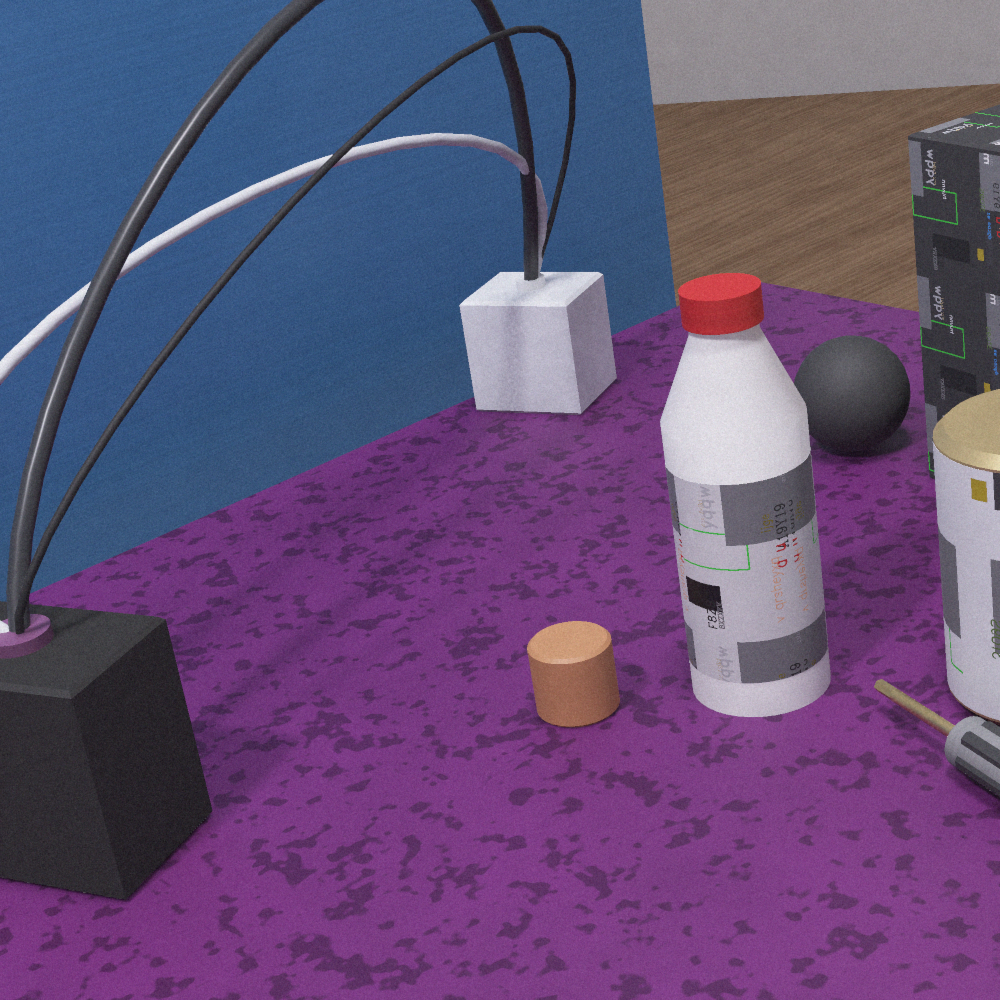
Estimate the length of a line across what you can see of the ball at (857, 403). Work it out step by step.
Real size: about 5.6 cm
Opposite edges: (837, 337), (871, 447)
Apparent size = sqrt((871 - 837)^2 + (447 - 337)^2) = 115 px
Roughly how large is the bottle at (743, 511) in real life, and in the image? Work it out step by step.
Real size: about 17.0 cm
Opposite edges: (717, 274), (766, 715)
Apparent size = sqrt((766 - 717)^2 + (715 - 274)^2) = 444 px
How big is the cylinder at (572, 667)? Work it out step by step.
Real size: about 4.2 cm
Opposite edges: (566, 622), (581, 726)
Apparent size = sqrt((581 - 566)^2 + (726 - 622)^2) = 105 px
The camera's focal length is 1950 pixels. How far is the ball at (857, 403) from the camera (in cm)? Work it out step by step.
Distance from the camera = focal length * real size / apparent size = 1950 * 5.6 / 115 = 95.0 cm
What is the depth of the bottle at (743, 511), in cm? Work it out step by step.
Distance from the camera = focal length * real size / apparent size = 1950 * 17.0 / 444 = 74.7 cm
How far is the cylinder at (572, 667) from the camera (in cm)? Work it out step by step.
Distance from the camera = focal length * real size / apparent size = 1950 * 4.2 / 105 = 78.0 cm
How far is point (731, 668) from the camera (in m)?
0.744
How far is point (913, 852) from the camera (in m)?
0.657
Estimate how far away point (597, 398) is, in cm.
108.0
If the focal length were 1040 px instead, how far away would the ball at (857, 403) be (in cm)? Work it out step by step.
Distance from the camera = focal length * real size / apparent size = 1040 * 5.6 / 115 = 50.6 cm
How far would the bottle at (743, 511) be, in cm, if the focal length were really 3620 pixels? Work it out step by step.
Distance from the camera = focal length * real size / apparent size = 3620 * 17.0 / 444 = 138.6 cm
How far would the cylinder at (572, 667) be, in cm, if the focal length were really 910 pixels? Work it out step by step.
Distance from the camera = focal length * real size / apparent size = 910 * 4.2 / 105 = 36.4 cm
